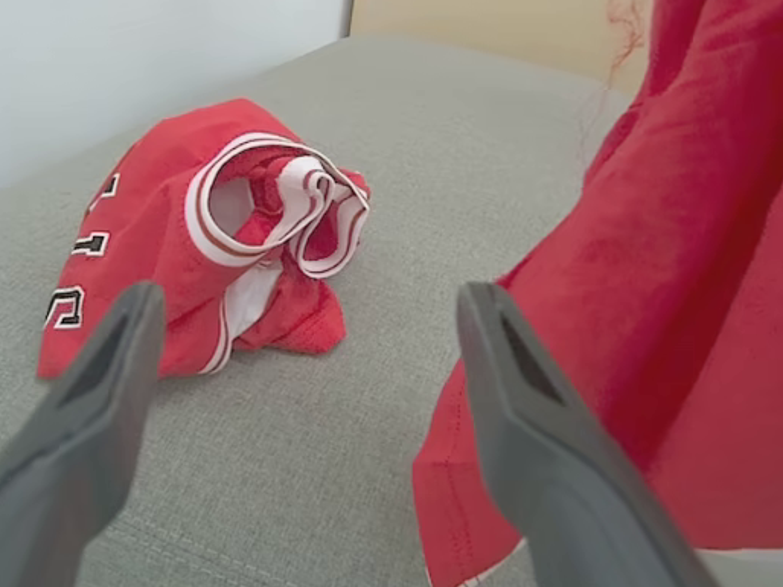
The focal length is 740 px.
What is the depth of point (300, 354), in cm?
42.2
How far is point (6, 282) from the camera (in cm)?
45.0
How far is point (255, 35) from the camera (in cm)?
115.0
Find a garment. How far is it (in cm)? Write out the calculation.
Pixel: (224, 212)
Edge pixels: (75, 239), (360, 235)
Size in pixels = √((360 − 75)² + (239 − 235)²) = 285 px
Physical size ≈ 15.4 cm
Depth = focal length × physical size / size in pixels = 740 × 15.4 / 285 = 40.0 cm
